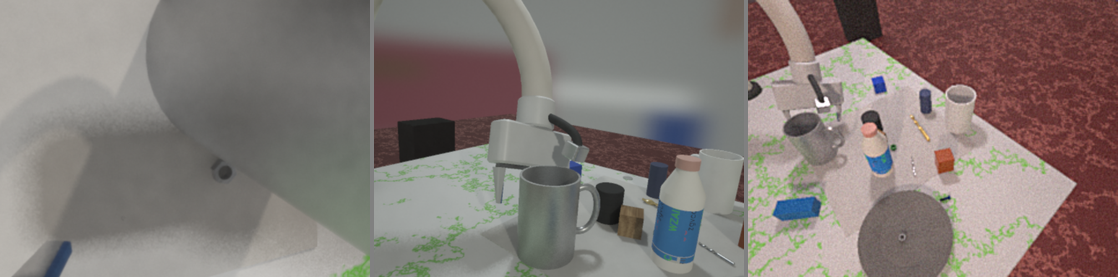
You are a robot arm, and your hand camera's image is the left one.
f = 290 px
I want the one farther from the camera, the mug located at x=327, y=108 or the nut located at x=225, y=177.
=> The nut
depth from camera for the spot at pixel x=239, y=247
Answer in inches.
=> Roughly 5.6 inches
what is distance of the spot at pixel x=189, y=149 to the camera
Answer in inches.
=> Roughly 5.0 inches
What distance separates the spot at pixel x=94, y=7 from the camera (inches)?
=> Roughly 4.3 inches
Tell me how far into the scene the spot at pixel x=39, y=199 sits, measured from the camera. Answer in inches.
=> Roughly 4.6 inches
